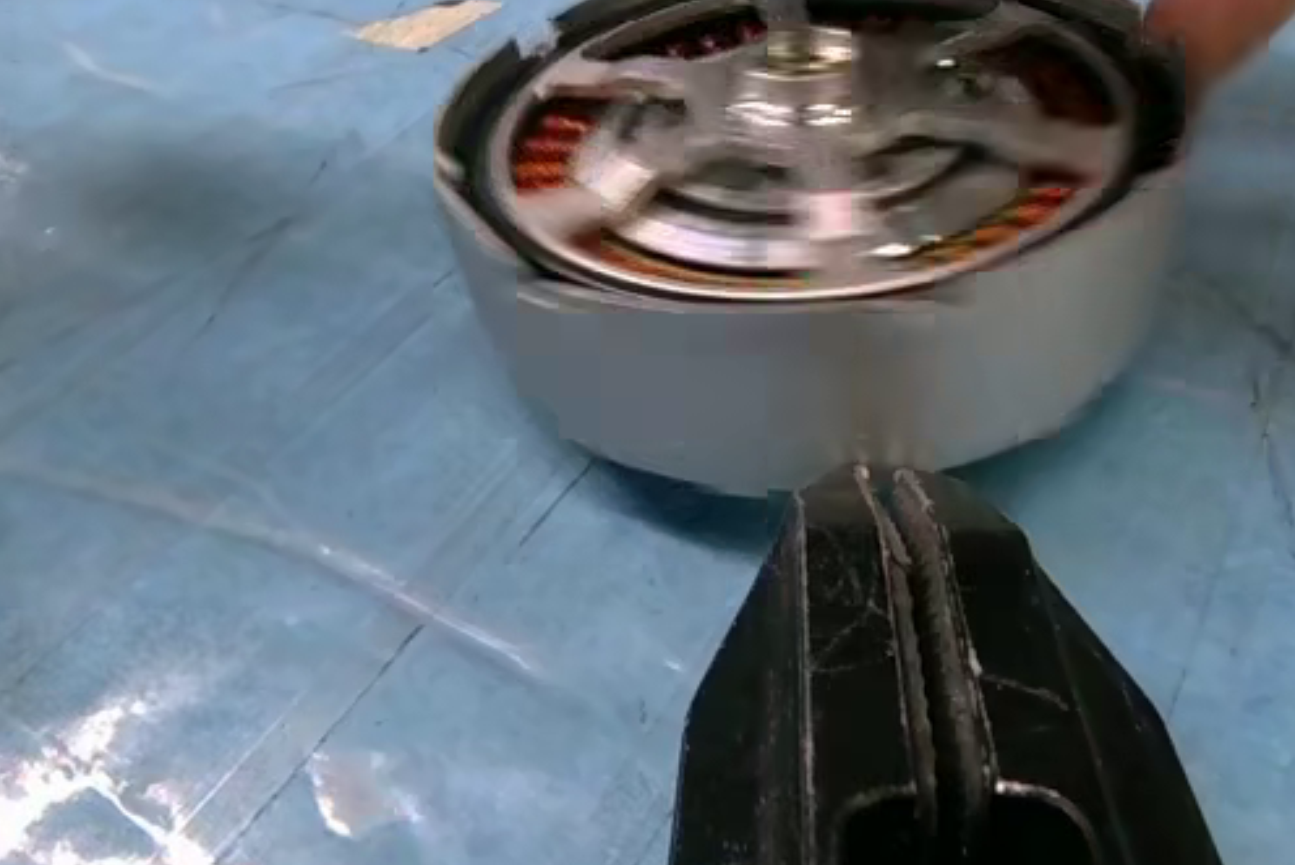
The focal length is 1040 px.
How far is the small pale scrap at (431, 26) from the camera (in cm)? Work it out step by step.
Actual span ≈ 3.0 cm
Edge pixels: (372, 44), (500, 7)
Span in the image = √((500 − 372)² + (44 − 7)²) = 133 px
Depth = focal length × actual span ÷ span in the image = 1040 × 3.0 ÷ 133 = 23.5 cm
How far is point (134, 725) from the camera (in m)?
0.116
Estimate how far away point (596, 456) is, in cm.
13.7
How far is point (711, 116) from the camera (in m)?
0.126
